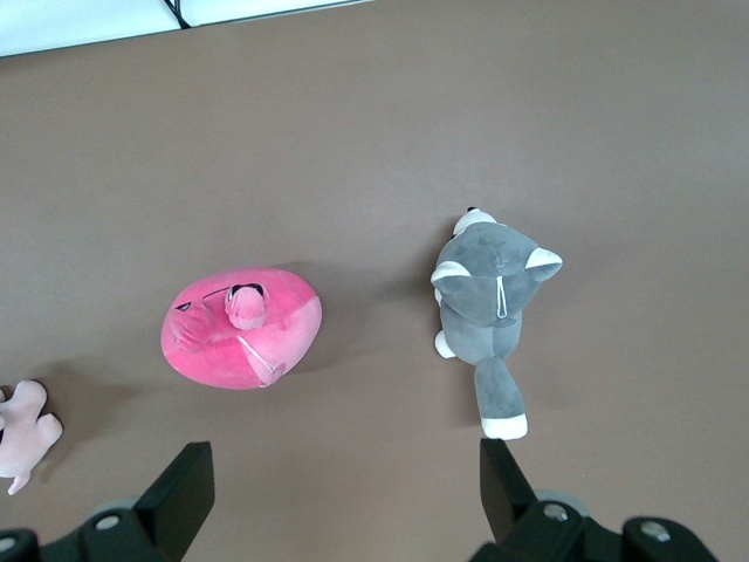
In the pointing direction, the distance still to close between the jaws and the pink toy located at 240,327 is 28.5 cm.
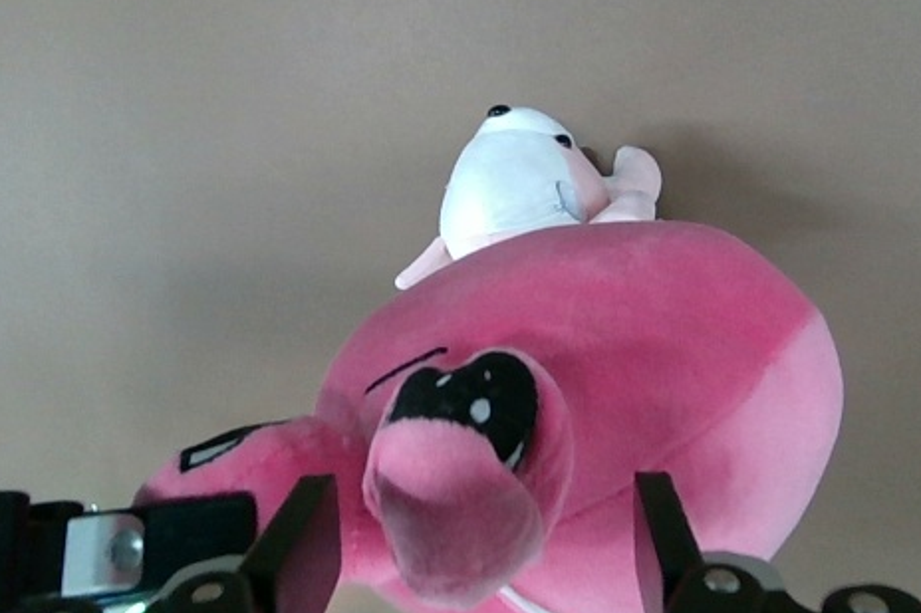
In the pointing direction, the distance still to close between the jaws and the pink toy located at 572,360 is 3.5 cm.
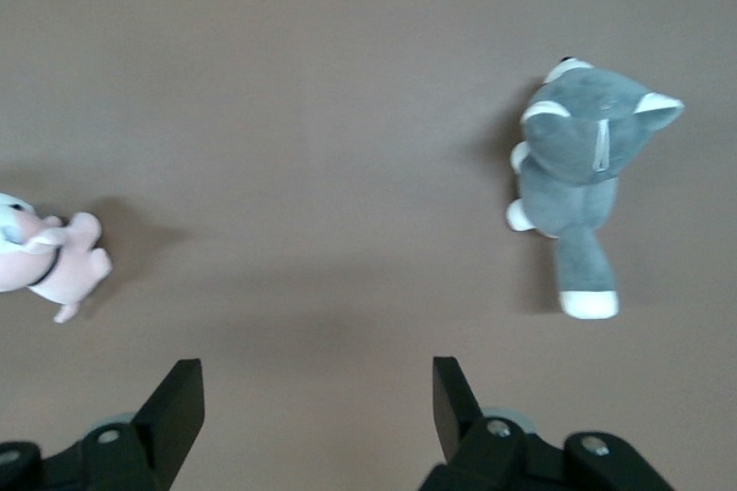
In the pointing direction, the distance still to close between the jaws and the toy located at 588,121 is 28.5 cm.
